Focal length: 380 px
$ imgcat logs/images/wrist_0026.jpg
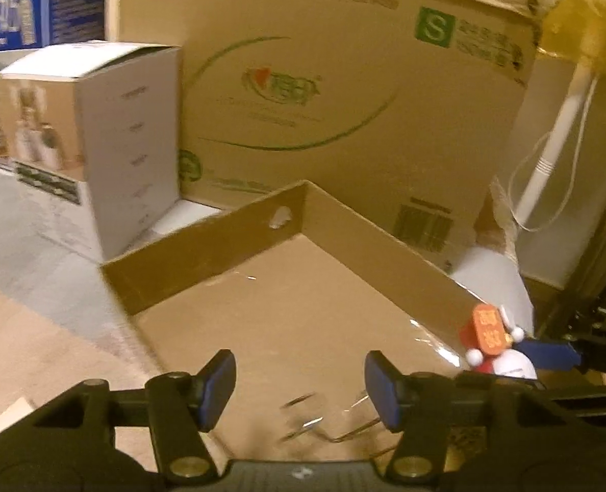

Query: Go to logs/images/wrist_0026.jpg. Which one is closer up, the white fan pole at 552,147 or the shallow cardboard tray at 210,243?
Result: The shallow cardboard tray.
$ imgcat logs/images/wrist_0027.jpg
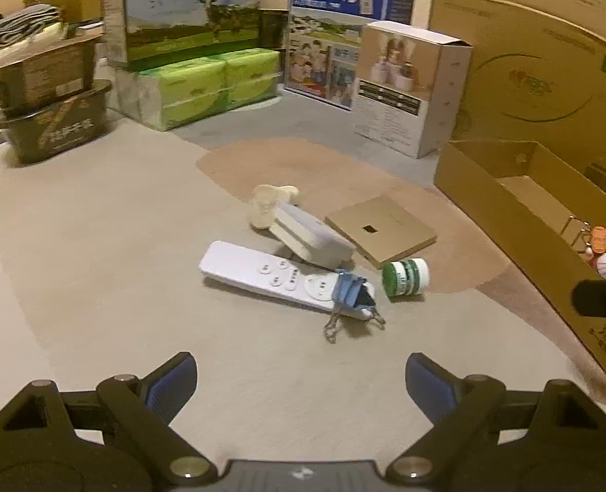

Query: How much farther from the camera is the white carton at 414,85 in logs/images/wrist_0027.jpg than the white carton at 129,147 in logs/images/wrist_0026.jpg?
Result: 18.4cm.
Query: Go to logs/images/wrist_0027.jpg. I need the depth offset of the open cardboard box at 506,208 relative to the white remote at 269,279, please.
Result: 6.4cm.
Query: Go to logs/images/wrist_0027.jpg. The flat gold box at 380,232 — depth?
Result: 38.0cm.
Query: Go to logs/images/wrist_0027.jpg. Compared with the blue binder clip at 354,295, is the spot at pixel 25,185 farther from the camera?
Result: Yes.
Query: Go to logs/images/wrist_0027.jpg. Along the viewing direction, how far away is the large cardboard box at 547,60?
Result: 43.8cm.
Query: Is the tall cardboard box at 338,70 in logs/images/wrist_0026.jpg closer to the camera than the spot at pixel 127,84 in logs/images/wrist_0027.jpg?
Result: Yes.
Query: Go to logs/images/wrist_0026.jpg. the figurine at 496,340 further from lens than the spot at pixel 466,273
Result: No.
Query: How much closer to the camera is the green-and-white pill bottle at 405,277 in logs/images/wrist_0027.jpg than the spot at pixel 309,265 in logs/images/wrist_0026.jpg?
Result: 5.9cm.
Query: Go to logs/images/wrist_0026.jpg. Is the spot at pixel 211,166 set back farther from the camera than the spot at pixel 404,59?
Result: Yes.
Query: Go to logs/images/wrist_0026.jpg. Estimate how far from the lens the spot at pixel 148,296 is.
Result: 28.7cm.
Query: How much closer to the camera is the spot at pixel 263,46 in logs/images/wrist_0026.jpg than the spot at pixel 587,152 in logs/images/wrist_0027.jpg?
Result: 16.1cm.
